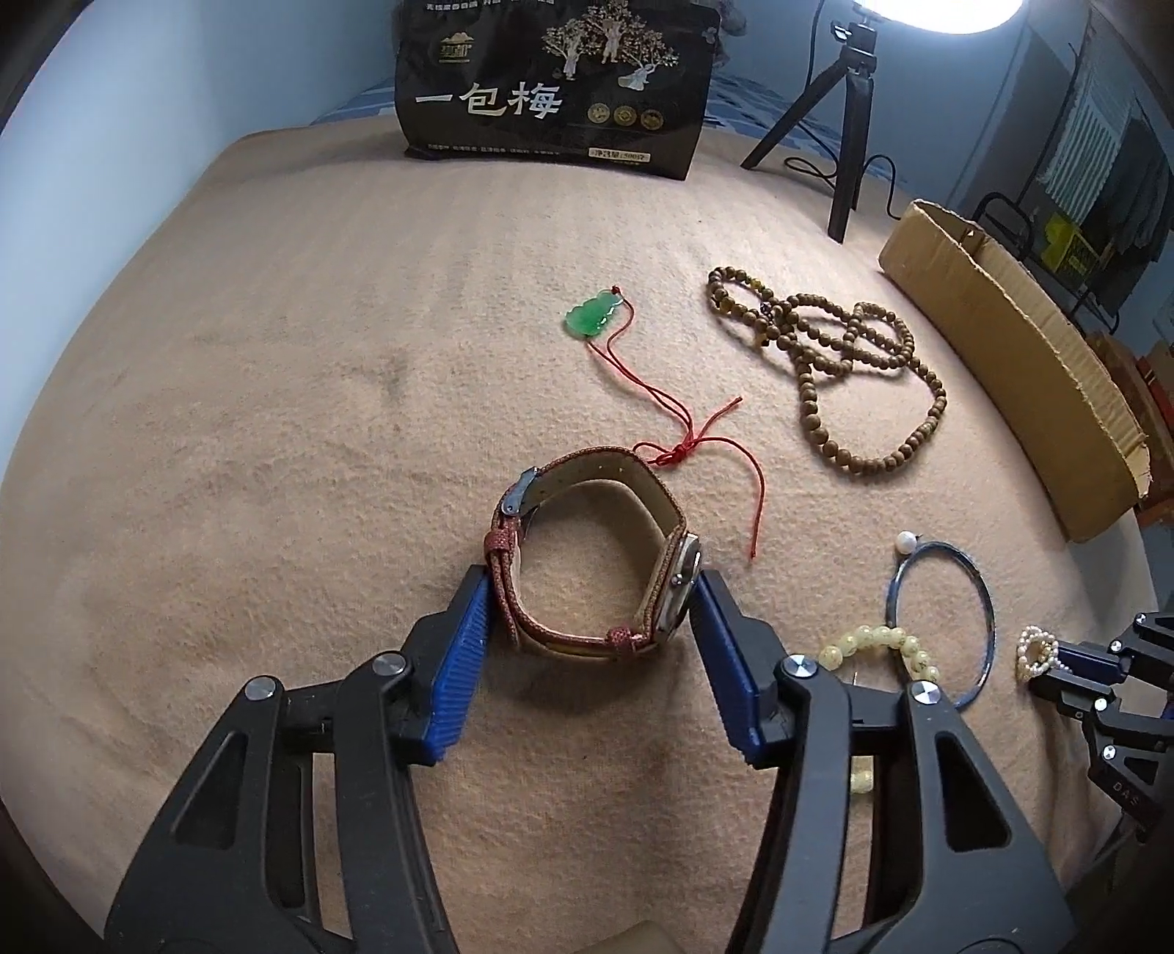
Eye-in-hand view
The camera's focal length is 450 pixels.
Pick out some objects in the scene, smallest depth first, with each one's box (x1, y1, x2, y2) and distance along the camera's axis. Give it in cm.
green jade pendant: [565, 290, 623, 338], 18.5 cm
brown bead necklace: [707, 266, 947, 476], 21.1 cm

